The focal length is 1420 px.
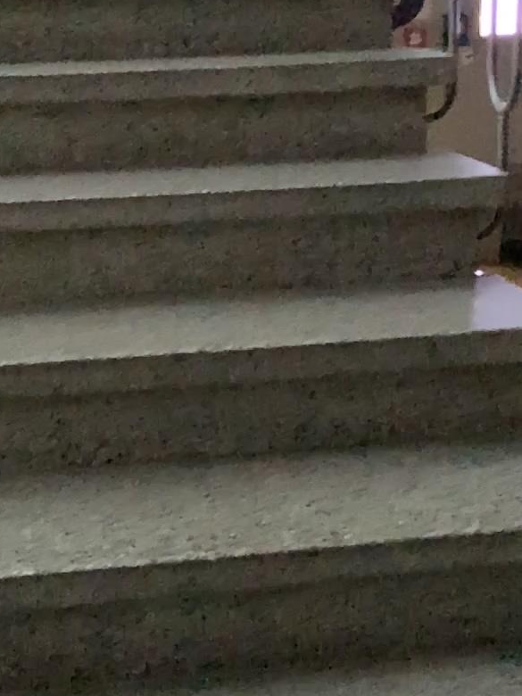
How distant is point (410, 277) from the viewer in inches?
83.8

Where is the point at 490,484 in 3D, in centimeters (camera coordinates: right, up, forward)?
(28, -17, 175)

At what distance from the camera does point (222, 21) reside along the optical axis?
2659mm

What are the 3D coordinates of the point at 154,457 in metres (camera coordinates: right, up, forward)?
(-0.14, -0.14, 1.83)

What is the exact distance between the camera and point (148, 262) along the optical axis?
2064 millimetres

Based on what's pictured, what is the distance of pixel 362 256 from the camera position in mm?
2107

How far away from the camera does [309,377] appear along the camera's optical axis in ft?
6.09

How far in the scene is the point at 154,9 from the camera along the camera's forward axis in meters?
2.65

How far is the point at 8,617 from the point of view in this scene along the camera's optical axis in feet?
5.03

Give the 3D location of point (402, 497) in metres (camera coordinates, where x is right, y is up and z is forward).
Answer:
(0.17, -0.18, 1.70)

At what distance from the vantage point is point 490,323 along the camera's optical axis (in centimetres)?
194

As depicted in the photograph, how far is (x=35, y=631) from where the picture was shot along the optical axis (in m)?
1.55
